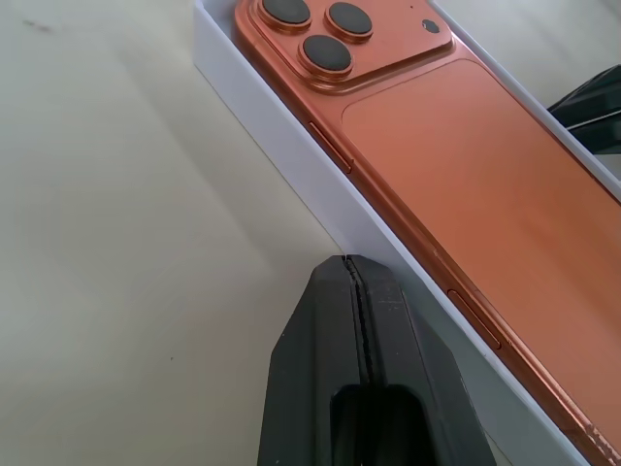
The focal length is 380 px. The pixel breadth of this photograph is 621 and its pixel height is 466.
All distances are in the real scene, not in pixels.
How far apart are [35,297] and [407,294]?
82 mm

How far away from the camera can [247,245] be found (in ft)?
0.330

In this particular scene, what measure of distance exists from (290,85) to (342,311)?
0.064 metres

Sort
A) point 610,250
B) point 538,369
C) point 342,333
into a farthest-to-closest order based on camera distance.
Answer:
point 610,250
point 538,369
point 342,333

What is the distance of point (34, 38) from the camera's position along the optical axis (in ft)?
0.358

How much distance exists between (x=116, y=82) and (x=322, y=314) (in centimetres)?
9.5

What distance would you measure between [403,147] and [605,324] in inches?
2.71

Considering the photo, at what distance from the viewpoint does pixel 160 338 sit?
8.3 cm

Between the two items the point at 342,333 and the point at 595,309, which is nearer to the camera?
the point at 342,333

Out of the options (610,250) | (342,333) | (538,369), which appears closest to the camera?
(342,333)

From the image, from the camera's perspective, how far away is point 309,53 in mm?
101

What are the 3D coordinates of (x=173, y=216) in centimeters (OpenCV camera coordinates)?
(-3.5, -0.5, 9.8)

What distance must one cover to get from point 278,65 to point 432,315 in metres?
0.075

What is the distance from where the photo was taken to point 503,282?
0.298 ft

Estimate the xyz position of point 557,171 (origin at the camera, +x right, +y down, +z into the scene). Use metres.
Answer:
(0.079, -0.020, 0.120)

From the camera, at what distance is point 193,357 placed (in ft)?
0.274

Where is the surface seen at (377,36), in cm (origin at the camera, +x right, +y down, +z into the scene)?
(2.1, -6.2, 11.7)

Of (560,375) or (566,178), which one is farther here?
(566,178)

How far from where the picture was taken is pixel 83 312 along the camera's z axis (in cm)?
8.1

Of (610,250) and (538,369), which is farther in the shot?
(610,250)

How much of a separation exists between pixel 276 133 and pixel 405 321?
0.064 meters

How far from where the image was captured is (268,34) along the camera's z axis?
0.337 ft

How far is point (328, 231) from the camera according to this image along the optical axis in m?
0.107
